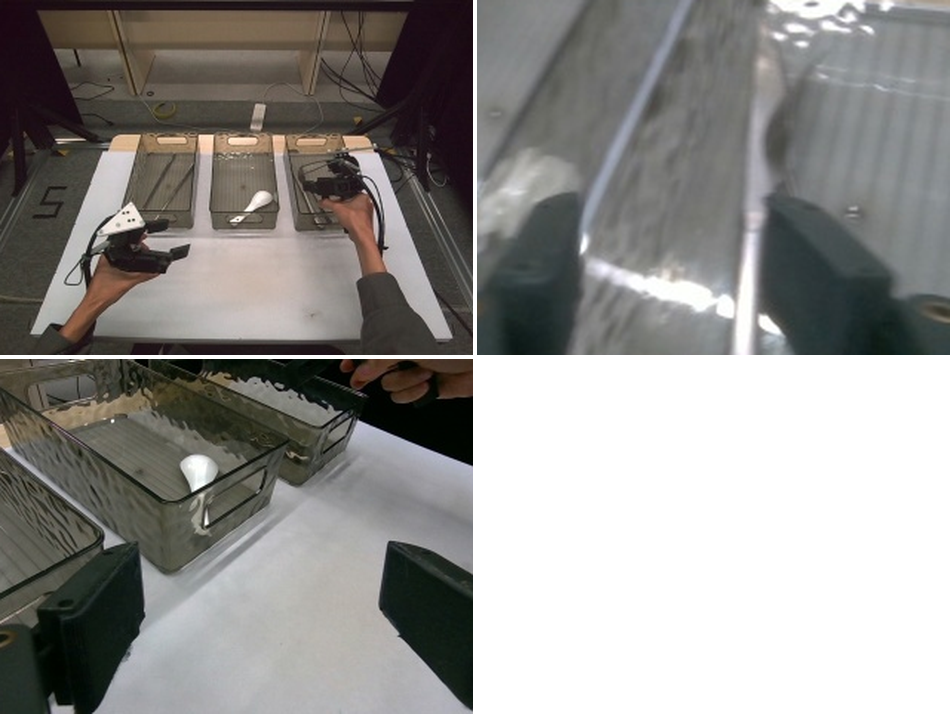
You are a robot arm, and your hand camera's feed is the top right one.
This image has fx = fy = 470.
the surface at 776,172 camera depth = 22.7 cm
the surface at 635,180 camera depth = 16.2 cm
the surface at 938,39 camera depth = 25.9 cm
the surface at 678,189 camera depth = 21.6 cm
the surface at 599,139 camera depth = 21.9 cm
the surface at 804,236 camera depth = 8.4 cm
